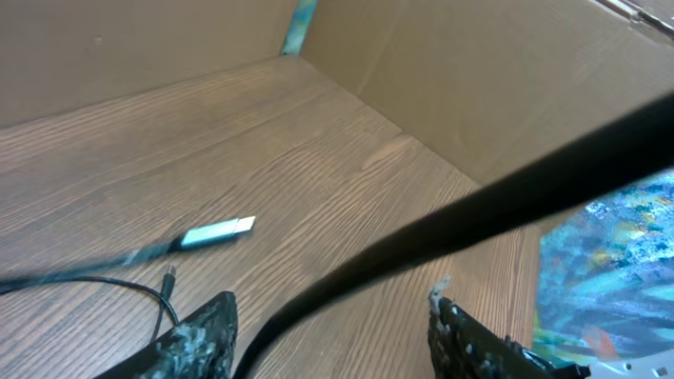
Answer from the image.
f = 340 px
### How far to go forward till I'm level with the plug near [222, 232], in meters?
0.34m

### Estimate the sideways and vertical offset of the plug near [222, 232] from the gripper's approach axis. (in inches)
6in left, 8in down

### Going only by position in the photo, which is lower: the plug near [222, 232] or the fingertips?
the fingertips

